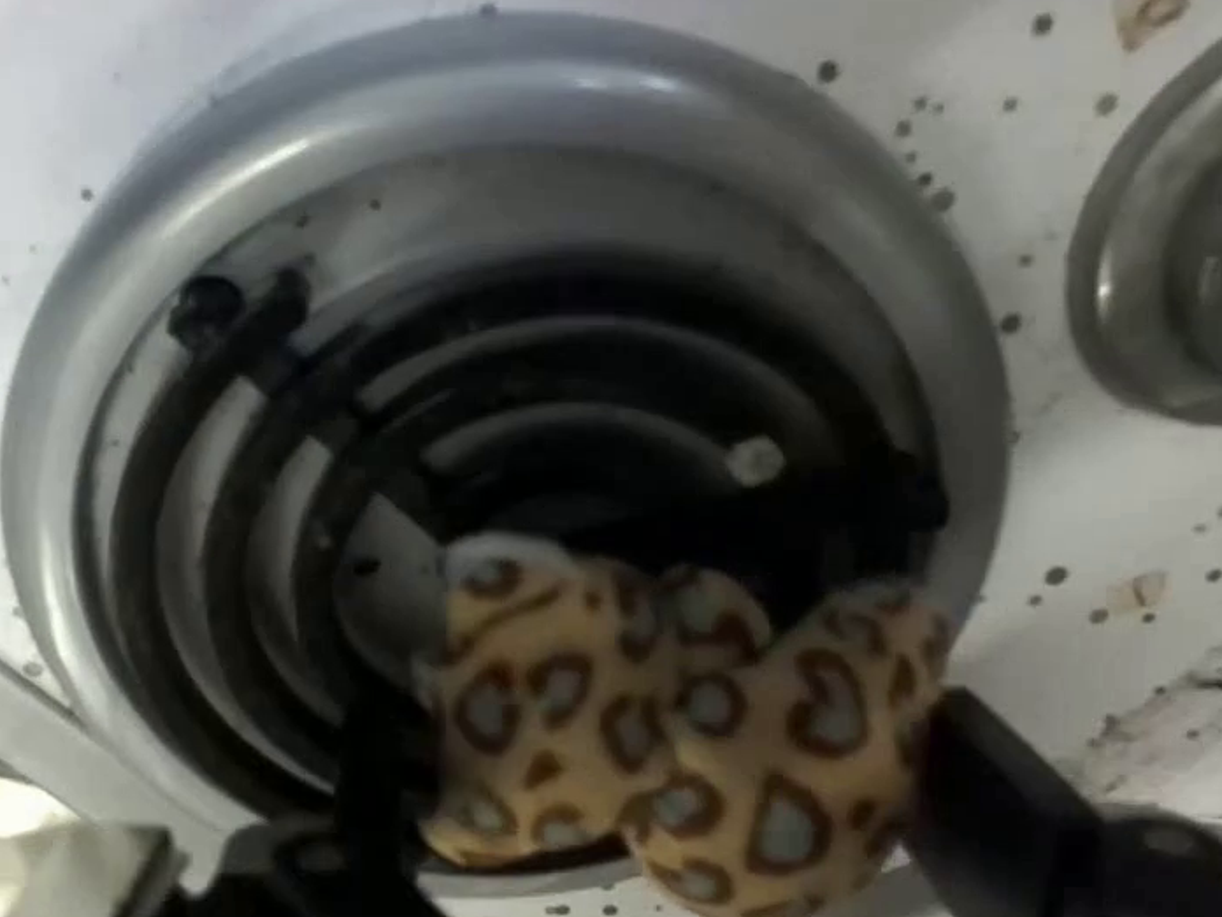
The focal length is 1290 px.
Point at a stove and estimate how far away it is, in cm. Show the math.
Pixel: (520, 280)
Edges: (12, 562), (937, 222)
Size in pixels = sqrt((937 - 12)^2 + (562 - 222)^2) = 986 px
Real size: about 12.5 cm
Depth = focal length * real size / size in pixels = 1290 * 12.5 / 986 = 16.4 cm
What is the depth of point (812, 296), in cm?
14.8
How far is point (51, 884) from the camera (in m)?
0.11
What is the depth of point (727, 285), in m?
0.15
